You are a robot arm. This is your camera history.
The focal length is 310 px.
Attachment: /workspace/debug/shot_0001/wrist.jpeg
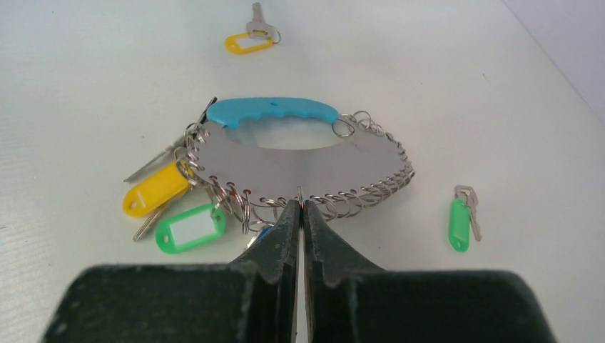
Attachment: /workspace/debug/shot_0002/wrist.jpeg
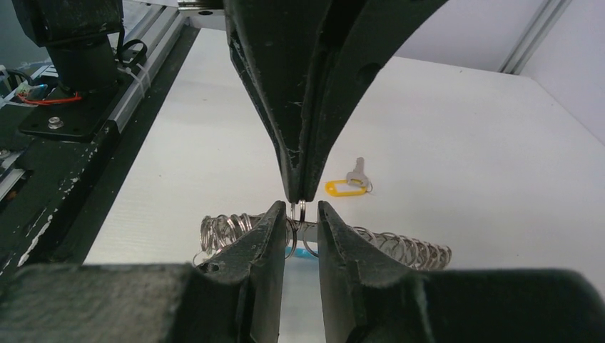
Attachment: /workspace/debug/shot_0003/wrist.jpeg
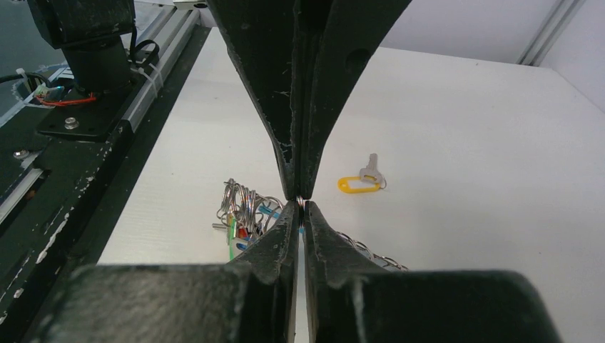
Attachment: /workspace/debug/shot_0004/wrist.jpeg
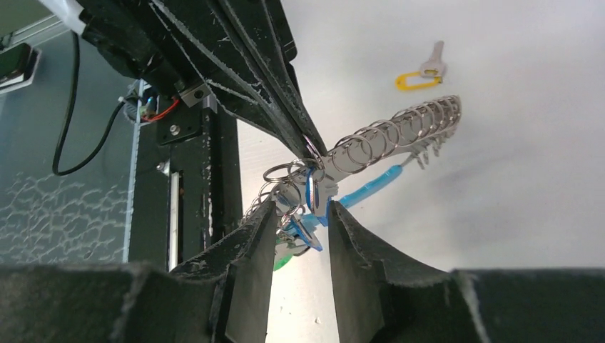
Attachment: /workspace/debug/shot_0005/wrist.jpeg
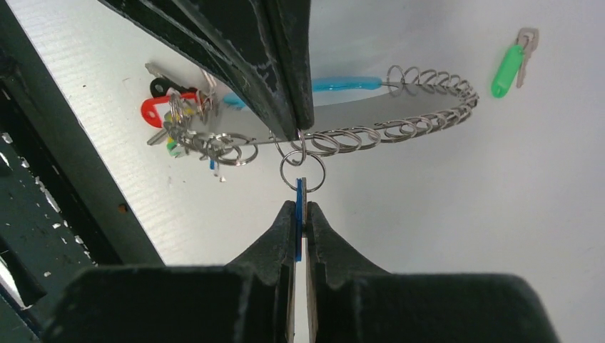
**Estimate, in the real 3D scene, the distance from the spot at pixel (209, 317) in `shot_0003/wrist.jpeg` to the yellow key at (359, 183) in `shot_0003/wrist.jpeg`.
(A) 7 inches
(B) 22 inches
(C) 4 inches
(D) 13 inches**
(D)

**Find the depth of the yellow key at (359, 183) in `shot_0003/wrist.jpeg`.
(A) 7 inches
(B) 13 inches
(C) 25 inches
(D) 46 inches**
(B)

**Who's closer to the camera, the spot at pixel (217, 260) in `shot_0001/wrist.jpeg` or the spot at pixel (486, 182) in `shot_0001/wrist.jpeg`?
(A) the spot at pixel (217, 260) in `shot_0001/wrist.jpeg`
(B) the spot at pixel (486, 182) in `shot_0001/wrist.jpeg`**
(A)

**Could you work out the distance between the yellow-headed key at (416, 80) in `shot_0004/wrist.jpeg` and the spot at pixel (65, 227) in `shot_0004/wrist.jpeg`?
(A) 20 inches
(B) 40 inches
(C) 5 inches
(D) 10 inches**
(A)

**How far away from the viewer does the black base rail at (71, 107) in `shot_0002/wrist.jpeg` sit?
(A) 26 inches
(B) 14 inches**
(B)

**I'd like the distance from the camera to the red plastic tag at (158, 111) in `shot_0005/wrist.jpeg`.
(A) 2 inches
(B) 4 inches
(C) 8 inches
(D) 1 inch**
(C)

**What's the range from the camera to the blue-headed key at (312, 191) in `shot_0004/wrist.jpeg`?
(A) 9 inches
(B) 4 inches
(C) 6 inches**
(C)

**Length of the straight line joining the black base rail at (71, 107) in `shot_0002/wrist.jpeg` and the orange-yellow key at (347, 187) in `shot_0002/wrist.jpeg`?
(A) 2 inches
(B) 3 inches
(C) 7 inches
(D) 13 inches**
(D)

